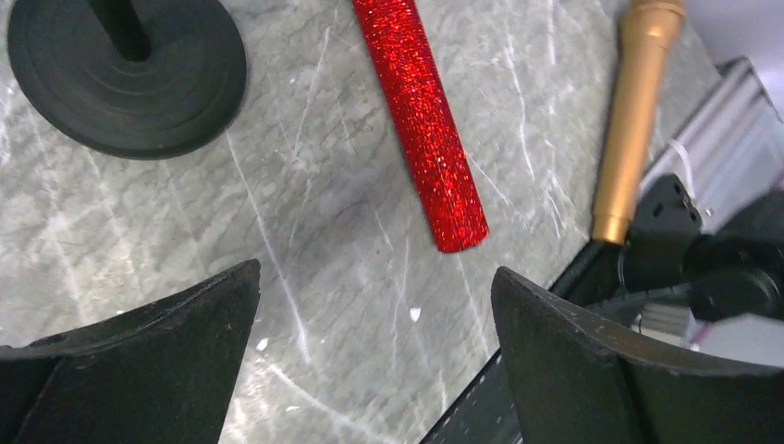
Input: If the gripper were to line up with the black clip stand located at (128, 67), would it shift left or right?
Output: left
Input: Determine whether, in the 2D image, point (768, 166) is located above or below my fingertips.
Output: above
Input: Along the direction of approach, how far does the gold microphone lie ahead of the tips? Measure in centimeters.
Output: 27.2
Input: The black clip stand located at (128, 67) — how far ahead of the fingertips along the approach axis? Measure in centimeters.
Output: 11.9
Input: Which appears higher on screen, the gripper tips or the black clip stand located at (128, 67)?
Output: the black clip stand located at (128, 67)
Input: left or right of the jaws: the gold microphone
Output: right
